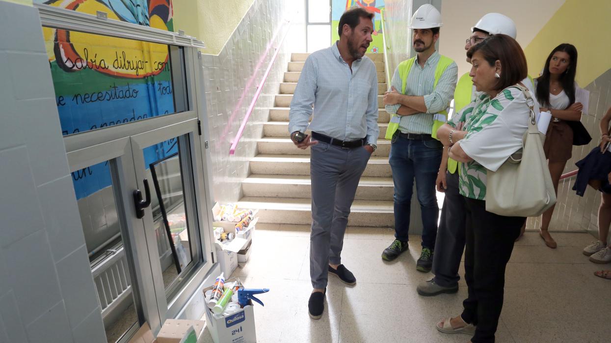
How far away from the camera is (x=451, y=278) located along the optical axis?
229 centimetres

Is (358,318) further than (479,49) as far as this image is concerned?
Yes

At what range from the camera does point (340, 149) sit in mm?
2025

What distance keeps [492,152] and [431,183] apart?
1.11 metres

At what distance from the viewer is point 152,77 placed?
6.59 feet

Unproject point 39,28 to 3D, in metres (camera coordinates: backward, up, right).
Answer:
(-0.88, 0.35, -0.65)

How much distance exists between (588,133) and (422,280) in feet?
5.55

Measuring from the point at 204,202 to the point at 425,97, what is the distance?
60.8 inches

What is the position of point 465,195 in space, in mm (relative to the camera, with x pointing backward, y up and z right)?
(-1654, -108, 728)

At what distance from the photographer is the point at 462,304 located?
2203 mm

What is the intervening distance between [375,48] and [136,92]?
6835 mm

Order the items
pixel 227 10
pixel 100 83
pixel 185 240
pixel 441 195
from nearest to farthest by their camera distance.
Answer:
pixel 100 83
pixel 185 240
pixel 227 10
pixel 441 195

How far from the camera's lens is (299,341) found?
196 centimetres

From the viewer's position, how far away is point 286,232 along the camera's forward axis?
3.29 metres

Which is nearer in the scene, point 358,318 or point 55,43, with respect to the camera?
point 55,43

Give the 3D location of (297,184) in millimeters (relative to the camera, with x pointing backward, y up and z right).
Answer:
(-3652, -131, -84)

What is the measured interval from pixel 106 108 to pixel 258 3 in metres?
3.15

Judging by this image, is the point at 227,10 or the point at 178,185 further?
the point at 227,10

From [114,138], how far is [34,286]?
2.22 feet

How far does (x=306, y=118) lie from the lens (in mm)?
1999

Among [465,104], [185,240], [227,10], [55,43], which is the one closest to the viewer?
[55,43]

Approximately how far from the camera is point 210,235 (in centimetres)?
238

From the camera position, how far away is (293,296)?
7.71 feet
